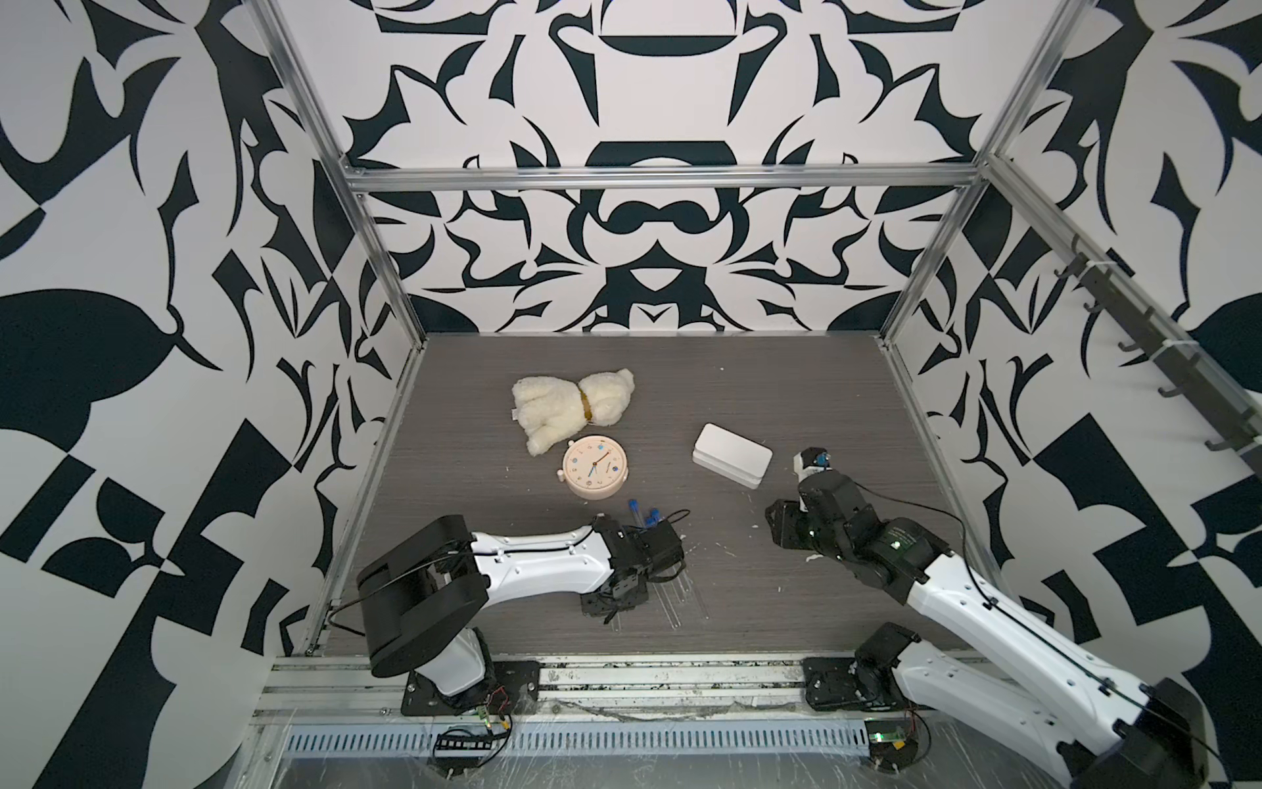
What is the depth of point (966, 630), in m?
0.502
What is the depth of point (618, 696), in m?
0.752
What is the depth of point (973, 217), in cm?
98.7
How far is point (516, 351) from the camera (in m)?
1.240
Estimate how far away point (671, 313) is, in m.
1.226
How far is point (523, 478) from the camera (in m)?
0.980
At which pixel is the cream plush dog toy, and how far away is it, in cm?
(549, 409), 96.5 cm
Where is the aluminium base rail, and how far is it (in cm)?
(288, 688), 76.8 cm
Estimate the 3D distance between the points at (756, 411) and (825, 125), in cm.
57.1
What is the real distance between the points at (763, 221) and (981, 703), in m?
0.860
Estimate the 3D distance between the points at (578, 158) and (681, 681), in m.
0.917
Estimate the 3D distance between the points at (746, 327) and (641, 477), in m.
0.515
